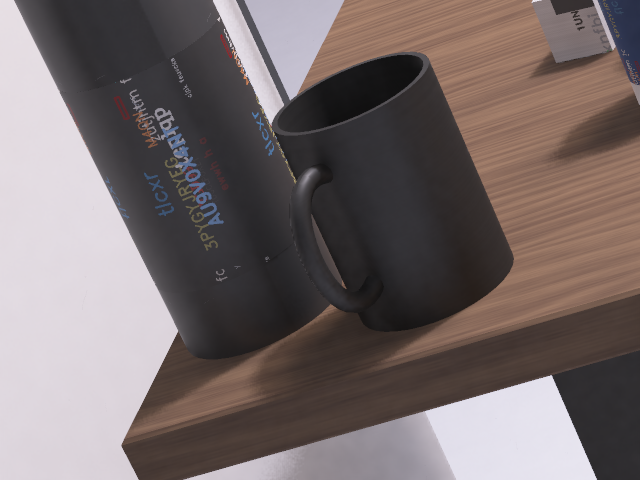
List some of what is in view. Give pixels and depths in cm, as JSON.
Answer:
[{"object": "mug", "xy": [389, 195], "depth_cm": 105.6}]

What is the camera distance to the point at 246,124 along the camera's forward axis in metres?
1.12

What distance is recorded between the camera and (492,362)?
1.05 m

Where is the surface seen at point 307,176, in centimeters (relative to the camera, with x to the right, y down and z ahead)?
(-0.6, -2.9, 104.6)

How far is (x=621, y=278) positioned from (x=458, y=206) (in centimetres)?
8.6

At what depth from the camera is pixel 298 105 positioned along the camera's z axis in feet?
3.63

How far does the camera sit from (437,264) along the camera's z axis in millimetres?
1070

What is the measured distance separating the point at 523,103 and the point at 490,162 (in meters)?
0.07

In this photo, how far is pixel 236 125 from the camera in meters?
1.11

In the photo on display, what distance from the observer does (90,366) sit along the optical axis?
55.54 inches

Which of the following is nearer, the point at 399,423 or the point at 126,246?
the point at 126,246

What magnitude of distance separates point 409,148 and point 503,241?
0.259 feet

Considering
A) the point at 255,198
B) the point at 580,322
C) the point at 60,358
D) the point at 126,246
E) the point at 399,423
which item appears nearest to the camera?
the point at 580,322

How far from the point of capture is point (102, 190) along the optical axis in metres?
1.50

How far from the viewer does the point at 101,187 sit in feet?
4.93

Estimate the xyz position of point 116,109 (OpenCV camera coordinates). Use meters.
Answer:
(-0.098, -0.063, 1.095)

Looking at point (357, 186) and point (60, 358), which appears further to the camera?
point (60, 358)

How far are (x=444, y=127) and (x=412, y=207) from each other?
41mm
